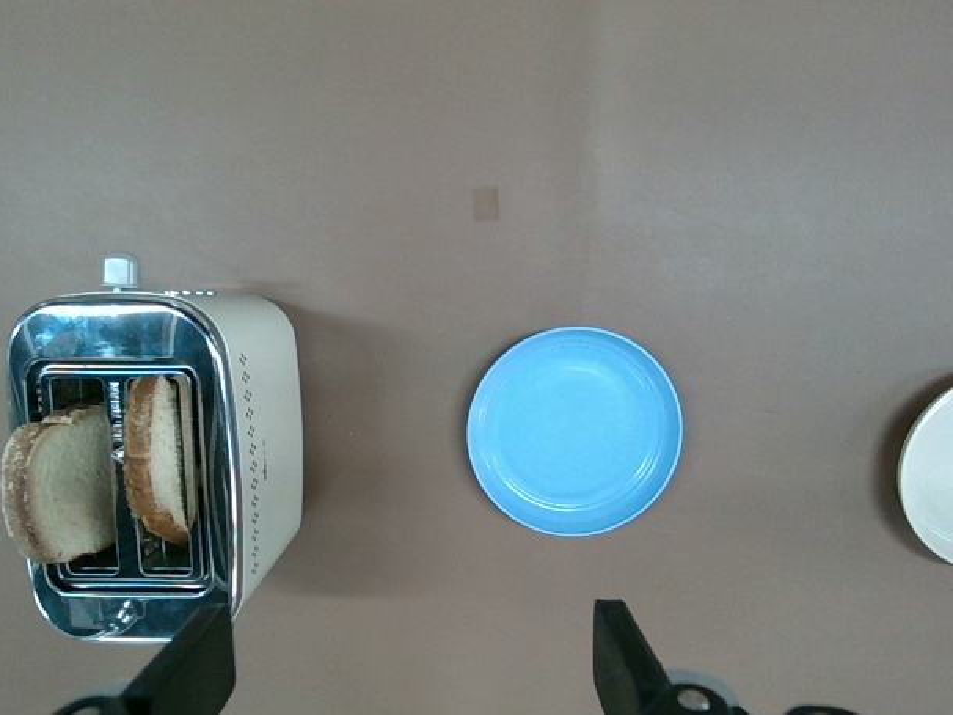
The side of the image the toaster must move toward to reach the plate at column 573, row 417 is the right.
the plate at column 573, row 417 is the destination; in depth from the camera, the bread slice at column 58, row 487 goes farther
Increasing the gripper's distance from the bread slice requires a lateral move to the right.
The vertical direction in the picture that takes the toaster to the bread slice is down.
